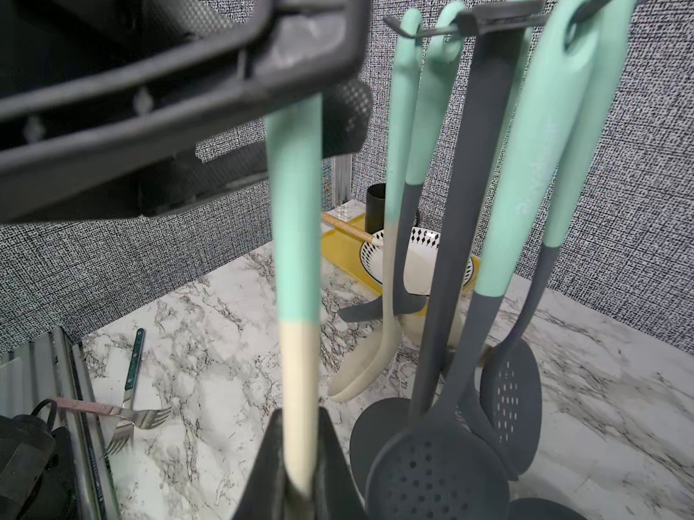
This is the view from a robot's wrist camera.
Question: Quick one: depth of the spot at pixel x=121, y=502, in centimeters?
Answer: 32.4

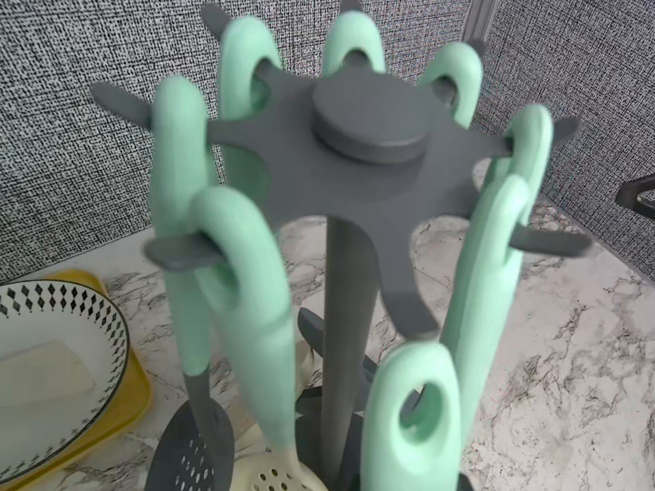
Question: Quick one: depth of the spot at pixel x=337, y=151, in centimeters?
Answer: 8.1

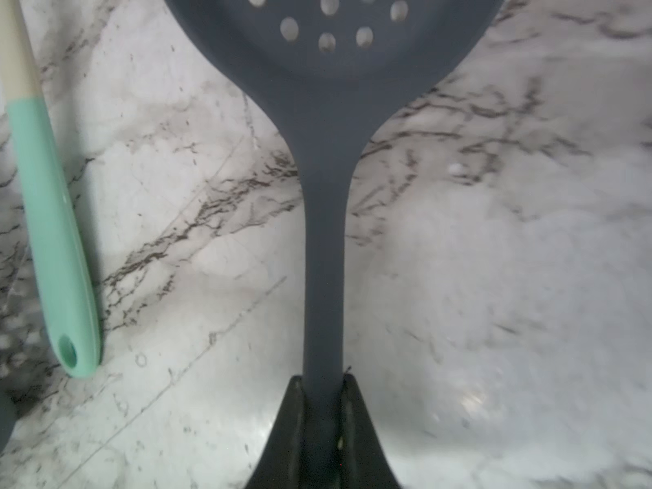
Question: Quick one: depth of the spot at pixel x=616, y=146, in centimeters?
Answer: 8.9

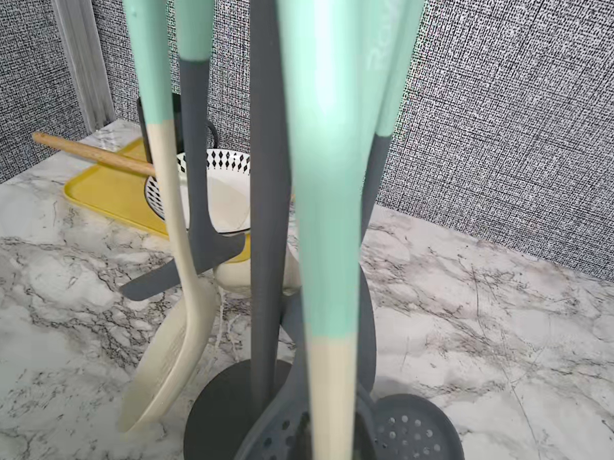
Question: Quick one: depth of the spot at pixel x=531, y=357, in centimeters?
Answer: 44.9

